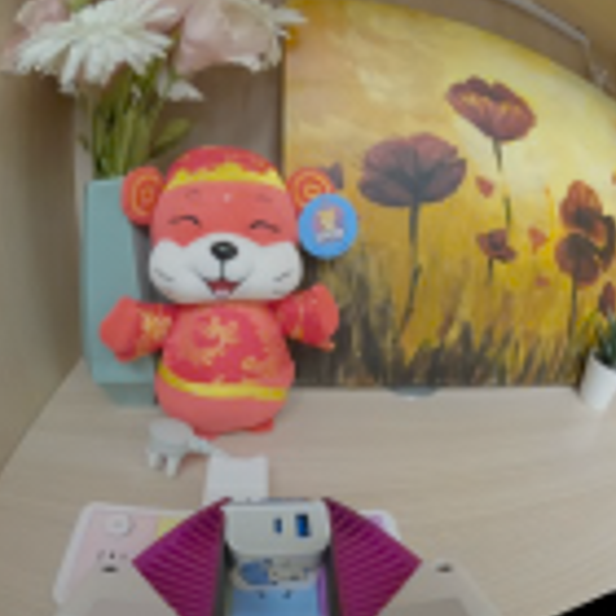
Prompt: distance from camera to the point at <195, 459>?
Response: Approximately 271mm.

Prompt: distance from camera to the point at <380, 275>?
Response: Approximately 343mm.

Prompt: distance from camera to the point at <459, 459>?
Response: Approximately 287mm.

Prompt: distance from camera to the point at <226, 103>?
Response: Approximately 340mm.

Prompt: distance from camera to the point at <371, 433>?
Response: Approximately 315mm.

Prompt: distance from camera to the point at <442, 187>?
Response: Approximately 331mm.

